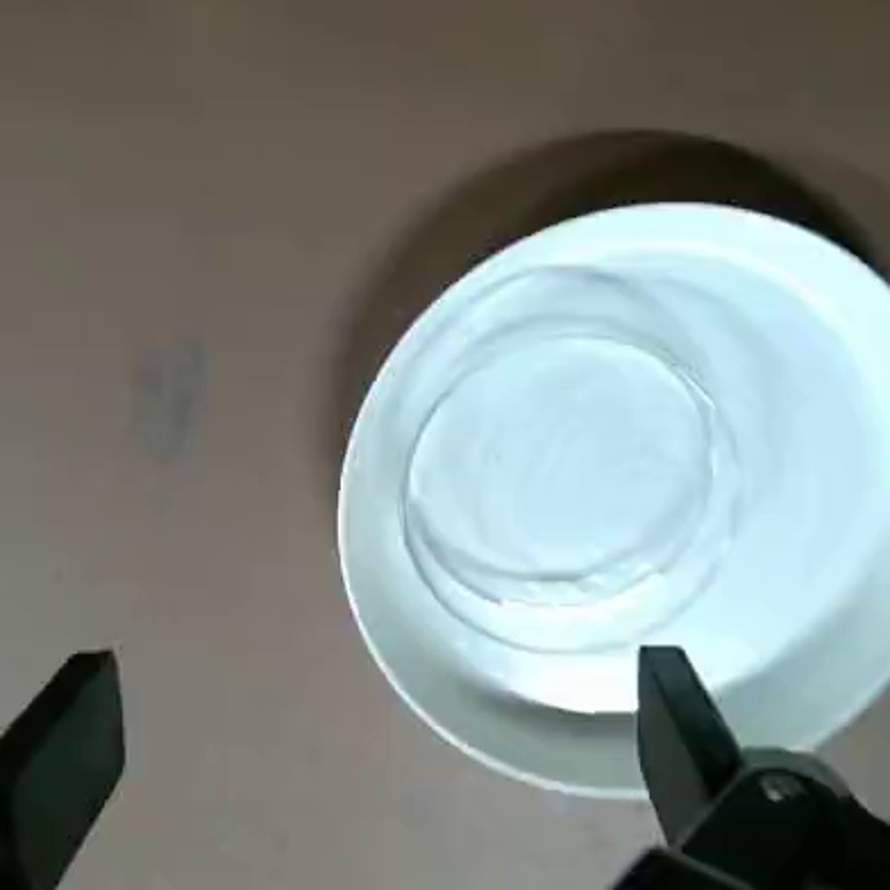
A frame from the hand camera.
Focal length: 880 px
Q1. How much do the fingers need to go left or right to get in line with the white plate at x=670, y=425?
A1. 8.0 centimetres right, roughly.

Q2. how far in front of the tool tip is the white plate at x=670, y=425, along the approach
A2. About 11.7 centimetres, forward only.

